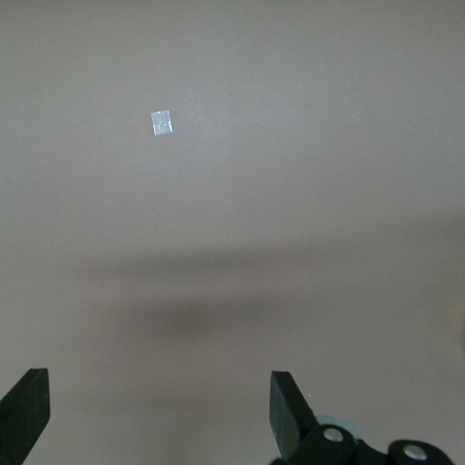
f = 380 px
The gap from the gripper tips to the small tape square at 163,126 is around 15 in.
